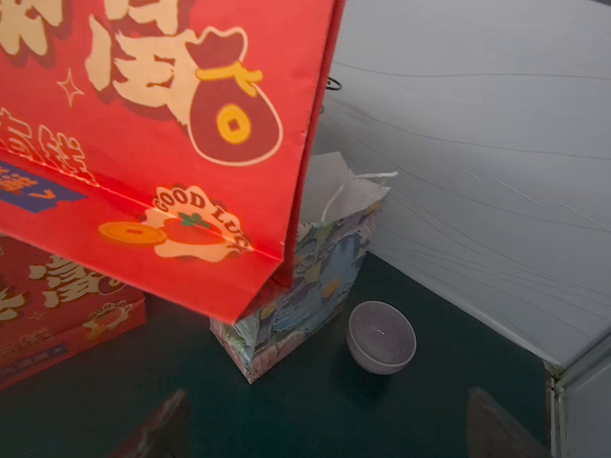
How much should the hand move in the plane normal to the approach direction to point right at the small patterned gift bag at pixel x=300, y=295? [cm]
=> left 3.5; down 18.6
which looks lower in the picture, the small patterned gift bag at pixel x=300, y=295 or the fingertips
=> the fingertips
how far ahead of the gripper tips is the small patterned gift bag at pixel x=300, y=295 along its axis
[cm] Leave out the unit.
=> 29.2
